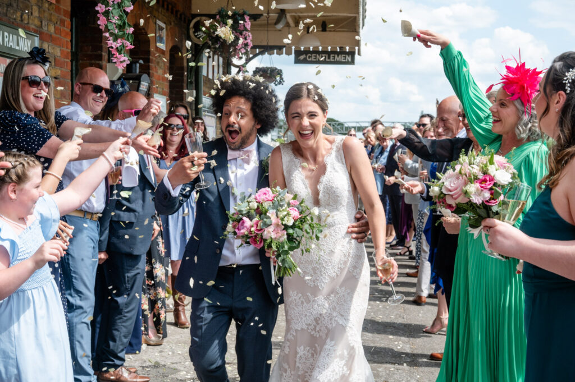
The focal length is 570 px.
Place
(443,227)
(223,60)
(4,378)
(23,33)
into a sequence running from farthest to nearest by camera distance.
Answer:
(223,60) → (443,227) → (23,33) → (4,378)

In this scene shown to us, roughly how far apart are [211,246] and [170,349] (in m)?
2.62

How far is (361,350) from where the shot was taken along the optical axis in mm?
3947

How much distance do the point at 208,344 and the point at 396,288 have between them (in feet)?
19.5

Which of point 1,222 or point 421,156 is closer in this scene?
point 1,222

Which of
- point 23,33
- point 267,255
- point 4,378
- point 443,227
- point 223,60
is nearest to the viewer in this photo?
point 4,378

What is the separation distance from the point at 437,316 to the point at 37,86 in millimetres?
5106

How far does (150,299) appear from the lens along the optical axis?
6152 mm

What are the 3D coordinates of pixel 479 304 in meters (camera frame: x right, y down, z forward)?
(1.39, 0.83, 4.10)

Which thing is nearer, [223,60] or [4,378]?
[4,378]

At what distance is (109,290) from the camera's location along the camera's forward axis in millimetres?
5203

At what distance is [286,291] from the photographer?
410 centimetres

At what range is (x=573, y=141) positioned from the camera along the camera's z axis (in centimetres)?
248

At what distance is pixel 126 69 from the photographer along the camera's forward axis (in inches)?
359

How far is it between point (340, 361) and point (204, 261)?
115cm

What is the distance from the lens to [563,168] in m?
2.47

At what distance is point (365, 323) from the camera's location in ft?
24.0

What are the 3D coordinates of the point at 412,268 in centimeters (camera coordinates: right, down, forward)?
(241, 151, 1092)

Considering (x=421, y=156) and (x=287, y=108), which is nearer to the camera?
(x=287, y=108)

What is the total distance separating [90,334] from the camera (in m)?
4.53

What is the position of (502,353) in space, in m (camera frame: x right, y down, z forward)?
(1.49, 1.13, 3.91)

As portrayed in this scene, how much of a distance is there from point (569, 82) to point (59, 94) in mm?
5517

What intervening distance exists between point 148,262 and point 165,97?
487 centimetres
